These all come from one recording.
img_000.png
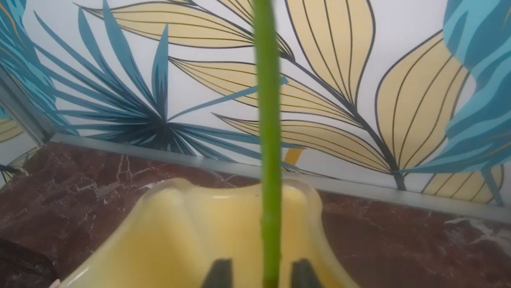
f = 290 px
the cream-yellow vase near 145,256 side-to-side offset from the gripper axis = left 5.8 centimeters
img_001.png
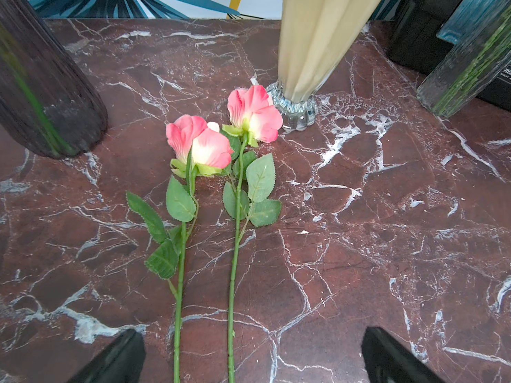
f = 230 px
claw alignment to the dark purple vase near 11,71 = left 21.2 centimeters, up 9.5 centimeters
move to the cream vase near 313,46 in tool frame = right 6.4 centimeters, up 11.8 centimeters, forward 23.0 centimeters
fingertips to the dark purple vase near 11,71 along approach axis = 16.9 centimeters
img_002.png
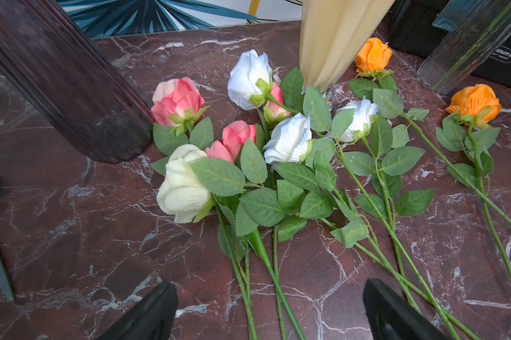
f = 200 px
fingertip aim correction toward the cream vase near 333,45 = right 7.5 centimeters, up 11.1 centimeters
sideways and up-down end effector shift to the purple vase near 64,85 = left 19.5 centimeters, up 7.5 centimeters
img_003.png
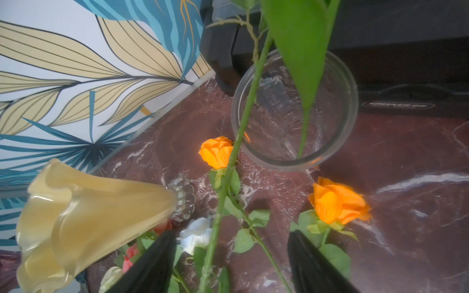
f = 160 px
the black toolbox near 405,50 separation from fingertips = 16.2 centimeters
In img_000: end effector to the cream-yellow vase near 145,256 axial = 3.6 centimeters
